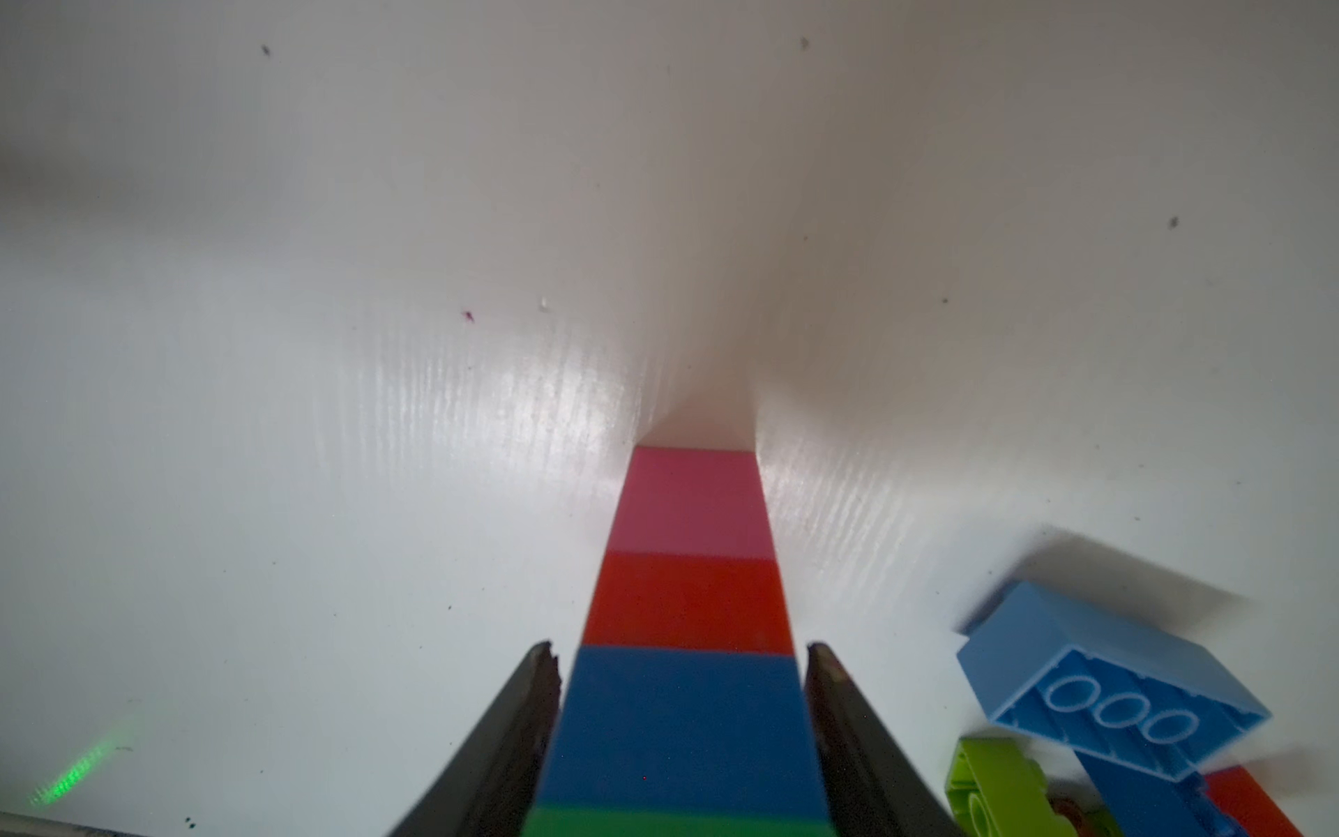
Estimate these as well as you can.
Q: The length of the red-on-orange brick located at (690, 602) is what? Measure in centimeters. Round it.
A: 3 centimeters
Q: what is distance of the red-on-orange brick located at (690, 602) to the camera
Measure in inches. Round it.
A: 3 inches
